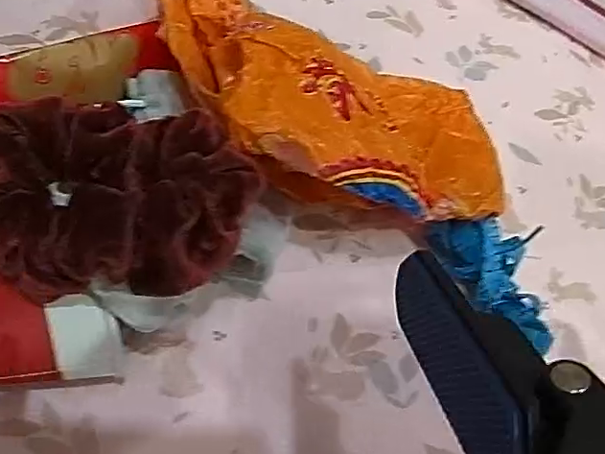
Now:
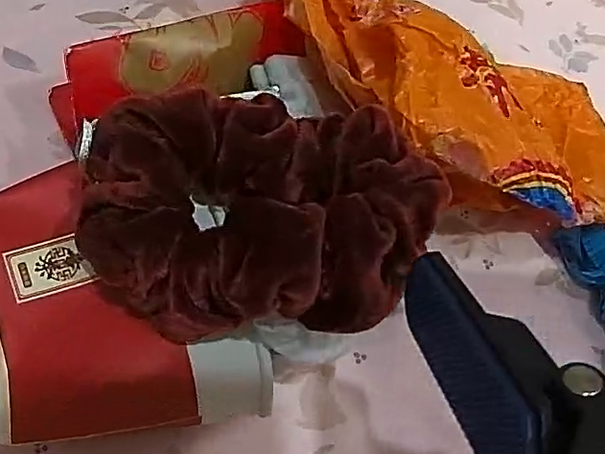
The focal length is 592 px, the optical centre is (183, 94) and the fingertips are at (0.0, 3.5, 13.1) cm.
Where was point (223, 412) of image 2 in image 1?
[83, 370]
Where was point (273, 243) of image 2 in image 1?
[89, 217]
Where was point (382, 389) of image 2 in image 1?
[240, 365]
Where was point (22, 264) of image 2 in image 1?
out of view
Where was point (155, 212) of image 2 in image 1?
[11, 194]
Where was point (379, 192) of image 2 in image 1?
[188, 180]
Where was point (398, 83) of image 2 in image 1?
[234, 91]
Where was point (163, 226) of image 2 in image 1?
[14, 204]
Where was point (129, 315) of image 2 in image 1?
[1, 281]
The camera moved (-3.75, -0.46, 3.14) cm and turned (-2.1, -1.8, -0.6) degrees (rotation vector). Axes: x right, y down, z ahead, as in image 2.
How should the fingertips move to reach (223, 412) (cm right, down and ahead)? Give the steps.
Same point in image 1: (83, 370)
Lens distortion: too large to triangulate
Depth by eye ~ 13.8 cm
Right of the camera ~ 1.1 cm
Down from the camera ~ 8.3 cm
From the fingertips = (right, down, depth) - fingertips = (1.1, 8.3, 13.8) - (0.0, 3.5, 13.1) = (1.1, 4.8, 0.7) cm
Would the fingertips close on that exact spot? no
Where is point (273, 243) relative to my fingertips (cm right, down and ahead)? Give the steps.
Same point in image 1: (89, 217)
Lens distortion: small
Corrected for the turn = (89, 217) rotated by (2.1, 1.8, 0.6) degrees = (107, 193)
Parallax in x = 107 - 273 = -166 px
Pixels from centre = 107 - 183 = -76 px
Depth = (focal length * move right - pixels from centre * move ahead) / parallax = (592 * (-3.75) - (-76) * 3.14) / (-166) = (-2220 - (-238.64)) / (-166) = -1981.36 / (-166) = 11.9 cm
Right of the camera = (x - centre x) * depth / focal length = (273 - 183) * 11.9 / 592 = 1.8 cm
Down from the camera = (y - centre y) * depth / focal length = (243 - 94) * 11.9 / 592 = 3.0 cm
From the fingertips = (right, down, depth) - fingertips = (1.8, 3.0, 11.9) - (0.0, 3.5, 13.1) = (1.8, -0.5, -1.2) cm
Would the fingertips close on that exact spot? yes
